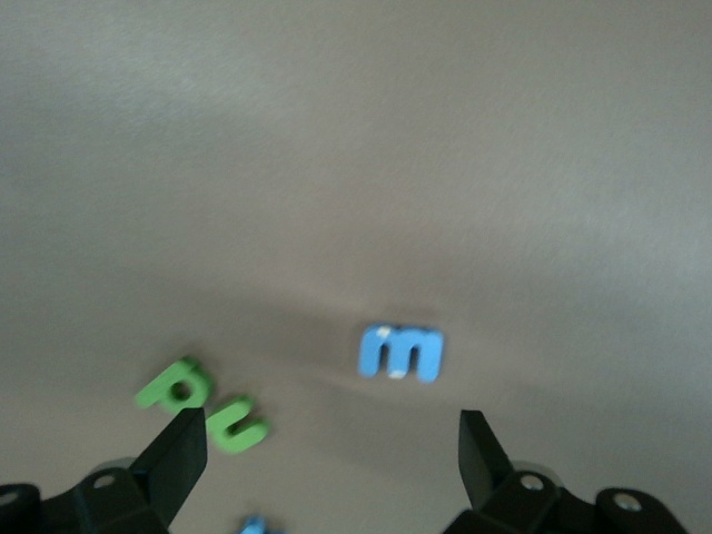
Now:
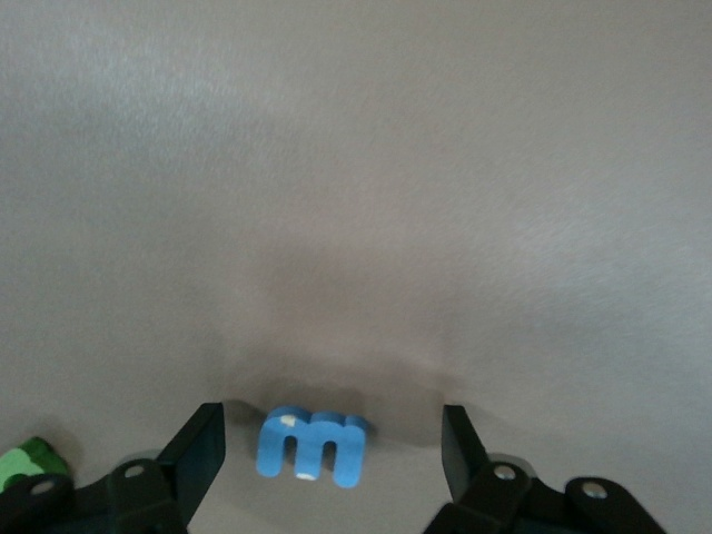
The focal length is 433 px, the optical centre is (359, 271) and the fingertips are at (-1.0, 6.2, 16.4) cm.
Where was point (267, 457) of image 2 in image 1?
[367, 362]
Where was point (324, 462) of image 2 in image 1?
[410, 363]
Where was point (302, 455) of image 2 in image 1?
[393, 359]
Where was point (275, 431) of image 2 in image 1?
[373, 340]
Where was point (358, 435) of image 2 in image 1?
[436, 341]
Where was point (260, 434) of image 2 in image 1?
[363, 343]
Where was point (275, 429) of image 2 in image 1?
[373, 339]
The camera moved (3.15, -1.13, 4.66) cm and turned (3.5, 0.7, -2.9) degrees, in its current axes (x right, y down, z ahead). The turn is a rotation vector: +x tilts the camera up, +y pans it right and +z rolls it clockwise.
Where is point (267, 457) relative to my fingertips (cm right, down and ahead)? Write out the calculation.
Match in image 1: (367, 362)
Lens distortion: small
Without the rotation = (367, 362) rotated by (-3.5, -0.7, 2.9) degrees = (356, 390)
Shift in x = 356 - 267 = 89 px
Pixels from centre = 356 - 359 = -3 px
Depth = (focal length · move right - pixels from centre · move ahead) / shift = (433 · 3.15 - (-3) · 4.66) / 89 = (1363.95 - (-13.98)) / 89 = 1377.93 / 89 = 15.5 cm
Right of the camera = (x - centre x) · depth / focal length = (267 - 359) · 15.5 / 433 = -3.3 cm
Down from the camera = (y - centre y) · depth / focal length = (457 - 271) · 15.5 / 433 = 6.7 cm
Offset = (right, down, depth) - fingertips = (-3.3, 6.7, 15.5) - (-1.0, 6.2, 16.4) = (-2.3, 0.5, -0.9) cm
Between the fingers? maybe
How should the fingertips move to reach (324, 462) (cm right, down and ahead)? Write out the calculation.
Match in image 1: (410, 363)
Lens distortion: small
Without the rotation = (410, 363) rotated by (-3.5, -0.7, 2.9) degrees = (400, 393)
Shift in x = 400 - 324 = 76 px
Pixels from centre = 400 - 359 = 41 px
Depth = (focal length · move right - pixels from centre · move ahead) / shift = (433 · 3.15 - 41 · 4.66) / 76 = (1363.95 - 191.06) / 76 = 1172.89 / 76 = 15.4 cm
Right of the camera = (x - centre x) · depth / focal length = (324 - 359) · 15.4 / 433 = -1.2 cm
Down from the camera = (y - centre y) · depth / focal length = (462 - 271) · 15.4 / 433 = 6.8 cm
Offset = (right, down, depth) - fingertips = (-1.2, 6.8, 15.4) - (-1.0, 6.2, 16.4) = (-0.2, 0.6, -1.0) cm
Between the fingers? yes
